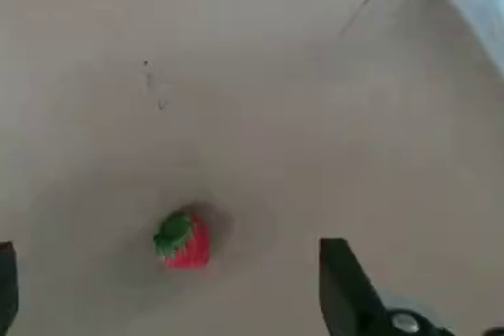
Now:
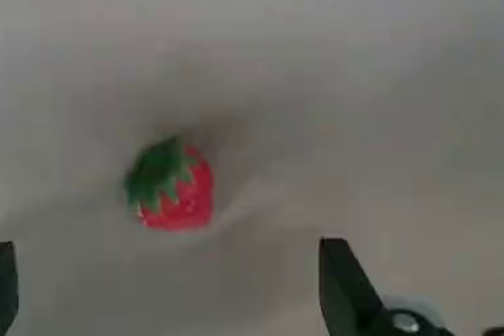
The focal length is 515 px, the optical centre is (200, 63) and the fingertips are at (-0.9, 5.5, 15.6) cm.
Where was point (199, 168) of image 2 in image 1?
[198, 228]
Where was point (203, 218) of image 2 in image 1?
[204, 264]
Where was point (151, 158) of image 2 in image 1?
[169, 224]
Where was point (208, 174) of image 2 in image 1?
[205, 234]
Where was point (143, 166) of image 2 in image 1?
[164, 230]
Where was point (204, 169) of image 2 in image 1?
[202, 230]
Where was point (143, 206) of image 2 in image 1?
[165, 254]
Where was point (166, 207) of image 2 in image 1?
[178, 254]
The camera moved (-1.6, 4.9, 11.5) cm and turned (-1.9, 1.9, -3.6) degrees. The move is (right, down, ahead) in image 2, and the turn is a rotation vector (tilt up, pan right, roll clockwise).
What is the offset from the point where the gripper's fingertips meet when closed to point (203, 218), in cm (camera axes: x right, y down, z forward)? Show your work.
In image 1: (204, 264)
Lens distortion: small, but the point shifts too little to triangulate reliably
Estimated depth ~ 18.8 cm
Right of the camera = (x - centre x) * depth / focal length = (203 - 200) * 18.8 / 515 = 0.1 cm
Down from the camera = (y - centre y) * depth / focal length = (218 - 63) * 18.8 / 515 = 5.7 cm
From the fingertips = (right, down, depth) - fingertips = (0.1, 5.7, 18.8) - (-0.9, 5.5, 15.6) = (1.0, 0.2, 3.2) cm
Between the fingers? no
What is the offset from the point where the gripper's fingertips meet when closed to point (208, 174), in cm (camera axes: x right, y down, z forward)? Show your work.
In image 1: (205, 234)
Lens distortion: small
With the camera's turn undone = (205, 234) rotated by (1.9, -1.9, 3.6) degrees = (178, 215)
Parallax in y = 215 - 174 = 41 px
Pixels from centre = 215 - 63 = 152 px
Depth = (focal length * move down - pixels from centre * move ahead) / parallax = (515 * 4.9 - 152 * 11.5) / 41 = (2523.5 - 1748) / 41 = 775.5 / 41 = 18.9 cm
Right of the camera = (x - centre x) * depth / focal length = (208 - 200) * 18.9 / 515 = 0.3 cm
Down from the camera = (y - centre y) * depth / focal length = (174 - 63) * 18.9 / 515 = 4.1 cm
From the fingertips = (right, down, depth) - fingertips = (0.3, 4.1, 18.9) - (-0.9, 5.5, 15.6) = (1.2, -1.4, 3.3) cm
Between the fingers? no
